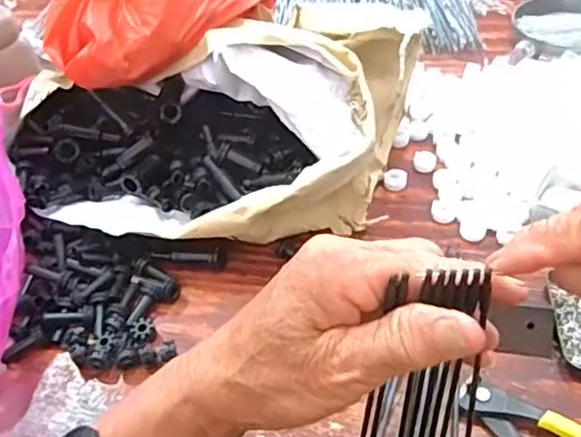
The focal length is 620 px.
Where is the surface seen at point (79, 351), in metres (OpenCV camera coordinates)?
(-0.164, 0.103, 0.482)

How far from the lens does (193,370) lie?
263 mm

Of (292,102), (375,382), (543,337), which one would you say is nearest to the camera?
(375,382)

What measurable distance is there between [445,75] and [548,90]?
111 millimetres

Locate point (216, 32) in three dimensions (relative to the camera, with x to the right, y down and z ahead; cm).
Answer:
(-6.8, -17.0, 55.6)

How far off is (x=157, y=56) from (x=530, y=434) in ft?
1.410

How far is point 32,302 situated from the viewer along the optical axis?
51.5cm

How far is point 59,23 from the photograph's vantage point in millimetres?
555

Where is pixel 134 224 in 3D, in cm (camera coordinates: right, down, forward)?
(-14.2, 0.5, 55.8)

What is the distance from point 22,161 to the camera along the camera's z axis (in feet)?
1.968

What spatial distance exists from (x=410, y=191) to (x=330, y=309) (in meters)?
0.364

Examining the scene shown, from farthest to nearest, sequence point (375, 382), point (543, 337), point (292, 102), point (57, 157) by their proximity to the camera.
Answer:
point (57, 157), point (292, 102), point (543, 337), point (375, 382)

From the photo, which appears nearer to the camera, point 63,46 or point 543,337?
point 543,337

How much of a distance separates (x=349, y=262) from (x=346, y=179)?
27.6cm

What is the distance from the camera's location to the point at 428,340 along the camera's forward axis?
236mm

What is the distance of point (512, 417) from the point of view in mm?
422

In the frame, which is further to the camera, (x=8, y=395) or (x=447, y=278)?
(x=8, y=395)

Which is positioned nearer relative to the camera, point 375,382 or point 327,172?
point 375,382

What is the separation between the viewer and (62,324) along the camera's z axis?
19.77 inches

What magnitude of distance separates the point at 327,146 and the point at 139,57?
192 mm

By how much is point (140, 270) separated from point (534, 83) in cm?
45.1

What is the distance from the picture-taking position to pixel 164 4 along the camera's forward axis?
547 mm

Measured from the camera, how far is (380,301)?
0.829 feet
